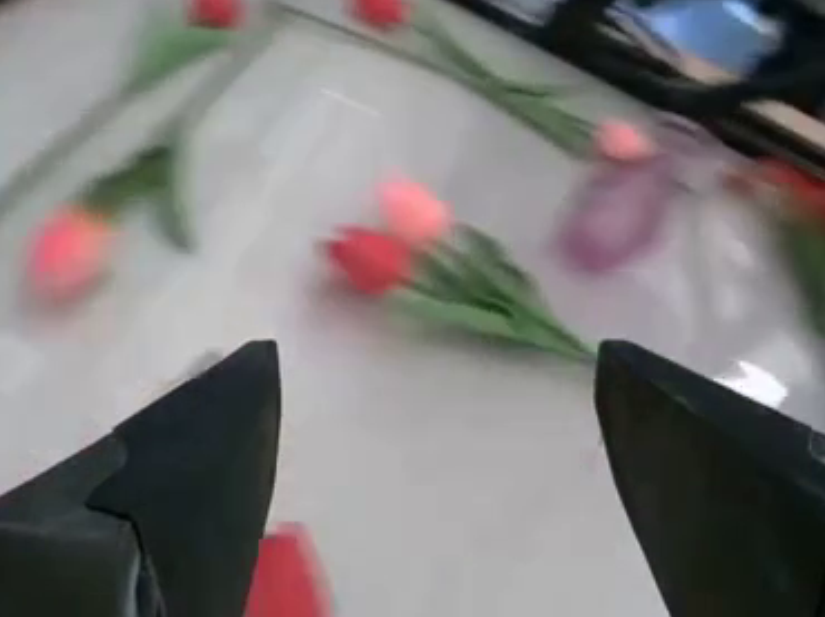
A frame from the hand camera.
How about the red tulip @ <369, 252>, does it exceed 3 cm across? Yes
Length of the straight line joining the red tulip @ <369, 252> and the pink tulip @ <76, 234> in cm? 14.2
Do you think the pink tulip @ <76, 234> or the red tulip @ <369, 252> is closer to the camera? pink tulip
